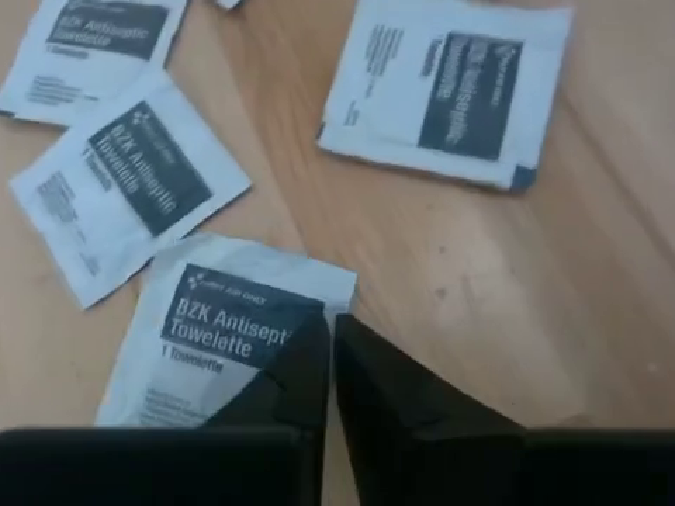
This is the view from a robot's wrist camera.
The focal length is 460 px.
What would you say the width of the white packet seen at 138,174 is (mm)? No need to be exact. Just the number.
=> 57
